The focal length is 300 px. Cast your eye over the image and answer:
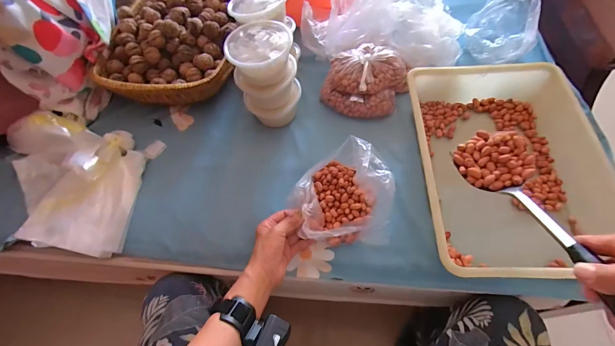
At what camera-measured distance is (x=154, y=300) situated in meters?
0.50

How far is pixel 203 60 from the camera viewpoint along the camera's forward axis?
2.151 feet

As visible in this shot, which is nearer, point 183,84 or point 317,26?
point 183,84

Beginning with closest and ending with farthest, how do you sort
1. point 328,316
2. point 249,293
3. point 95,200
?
1. point 249,293
2. point 95,200
3. point 328,316

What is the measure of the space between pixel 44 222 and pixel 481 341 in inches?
29.70

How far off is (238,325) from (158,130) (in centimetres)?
47.5

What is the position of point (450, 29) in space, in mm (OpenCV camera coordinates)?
(288, -290, 614)

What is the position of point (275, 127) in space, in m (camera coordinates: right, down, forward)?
(-0.069, -0.097, 0.645)

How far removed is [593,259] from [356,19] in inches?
20.86

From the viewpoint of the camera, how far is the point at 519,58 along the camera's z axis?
62.9 cm

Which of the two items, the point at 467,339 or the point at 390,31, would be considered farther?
the point at 390,31

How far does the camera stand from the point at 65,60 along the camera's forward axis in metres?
0.63

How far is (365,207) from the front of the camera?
0.52 meters

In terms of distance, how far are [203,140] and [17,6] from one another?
0.39 m

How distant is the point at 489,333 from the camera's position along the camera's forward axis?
44.1 centimetres

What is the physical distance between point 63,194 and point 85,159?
7.5cm

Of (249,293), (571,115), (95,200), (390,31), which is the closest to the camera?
(249,293)

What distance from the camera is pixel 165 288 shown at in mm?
512

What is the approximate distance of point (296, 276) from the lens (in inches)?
20.06

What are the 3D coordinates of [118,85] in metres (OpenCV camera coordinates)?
(-0.395, -0.183, 0.636)

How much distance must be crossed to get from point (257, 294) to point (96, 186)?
0.39m

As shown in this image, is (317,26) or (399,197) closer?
(399,197)

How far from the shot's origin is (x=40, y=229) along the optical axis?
54.7 cm
